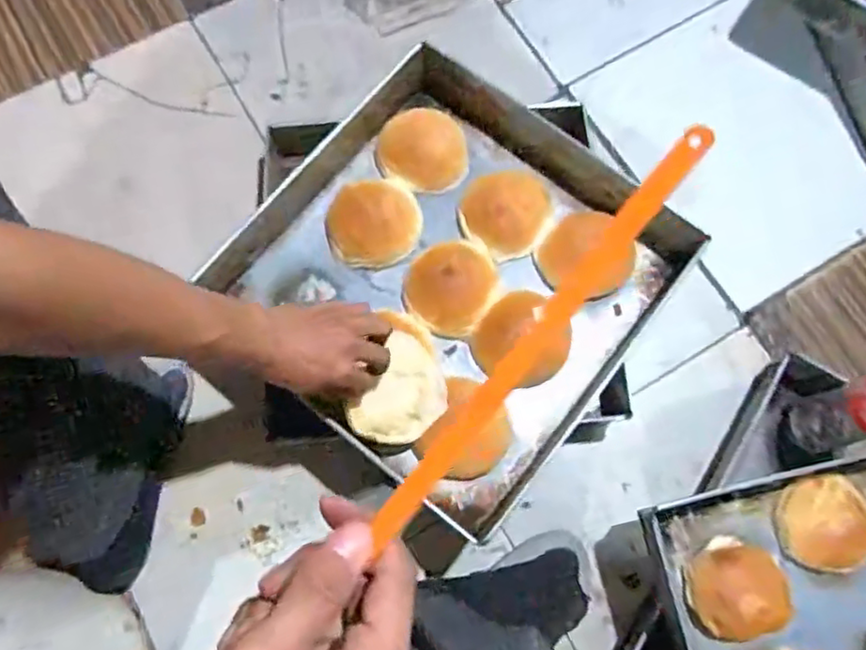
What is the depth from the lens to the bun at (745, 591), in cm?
65.1
